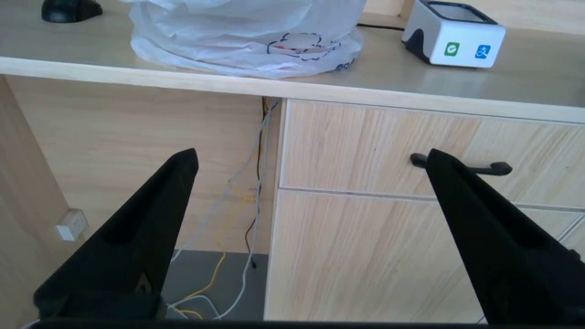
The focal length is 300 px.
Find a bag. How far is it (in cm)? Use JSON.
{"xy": [275, 39], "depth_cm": 29.3}
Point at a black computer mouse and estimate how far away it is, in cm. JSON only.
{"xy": [71, 14], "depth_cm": 42.9}
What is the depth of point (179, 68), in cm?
30.9
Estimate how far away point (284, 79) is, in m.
0.32
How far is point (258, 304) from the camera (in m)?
1.10
